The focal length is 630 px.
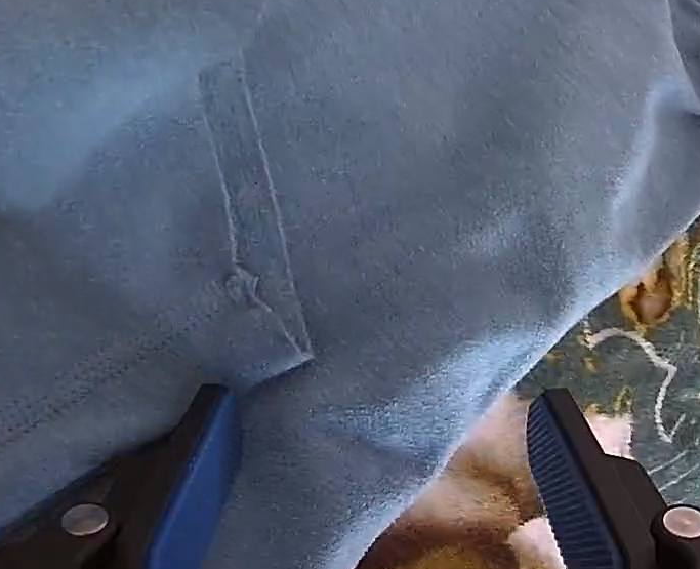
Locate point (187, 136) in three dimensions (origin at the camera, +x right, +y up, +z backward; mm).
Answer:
(-35, 31, -128)

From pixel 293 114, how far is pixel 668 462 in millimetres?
193

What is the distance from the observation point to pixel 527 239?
0.147 meters

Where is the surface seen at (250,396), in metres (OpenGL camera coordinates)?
(-0.020, -0.023, -0.127)

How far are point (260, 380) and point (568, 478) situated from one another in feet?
0.205

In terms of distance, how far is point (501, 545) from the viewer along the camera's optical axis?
0.539 ft

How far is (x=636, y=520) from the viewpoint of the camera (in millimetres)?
82

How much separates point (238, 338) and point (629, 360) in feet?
0.498

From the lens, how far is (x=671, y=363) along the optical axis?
224 millimetres

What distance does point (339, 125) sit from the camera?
0.473ft

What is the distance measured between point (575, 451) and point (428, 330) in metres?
0.046

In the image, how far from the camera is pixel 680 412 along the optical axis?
22.5 cm

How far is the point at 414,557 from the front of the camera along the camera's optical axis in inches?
6.00

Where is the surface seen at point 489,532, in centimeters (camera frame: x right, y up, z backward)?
(3.8, -7.0, -16.3)

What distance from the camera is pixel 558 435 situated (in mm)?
103

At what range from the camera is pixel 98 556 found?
7.7 centimetres

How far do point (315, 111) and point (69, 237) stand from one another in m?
0.062
